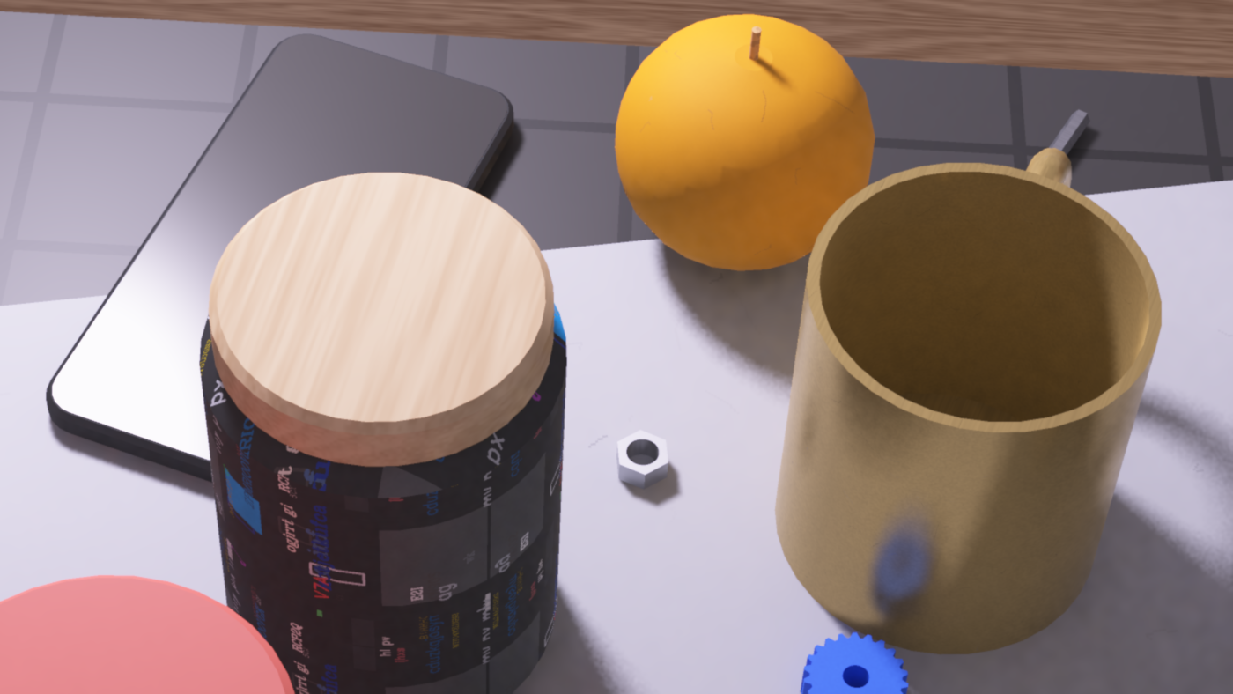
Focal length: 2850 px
Of the nut at (645, 447) and the jar at (387, 436), nearest the camera position is the jar.
The mug at (967, 341) lies at roughly 75.2cm from the camera.
Along the camera's viewing axis, the spot at (644, 39) is 207.7cm out.
